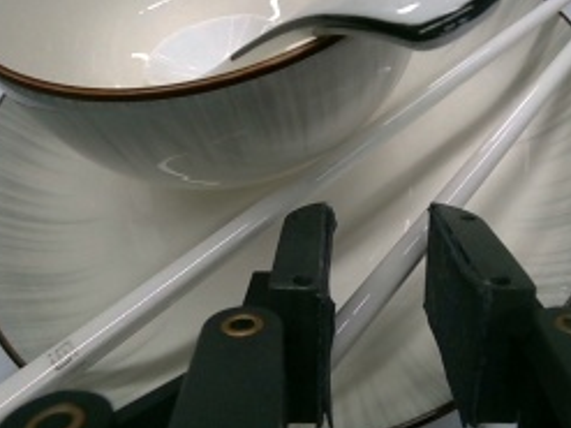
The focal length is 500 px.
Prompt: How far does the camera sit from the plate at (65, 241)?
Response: Around 0.151 meters.

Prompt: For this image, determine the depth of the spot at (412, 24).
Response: Around 0.065 meters.

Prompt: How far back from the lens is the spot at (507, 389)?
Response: Around 0.071 meters.

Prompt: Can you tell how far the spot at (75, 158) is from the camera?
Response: Around 0.167 meters.

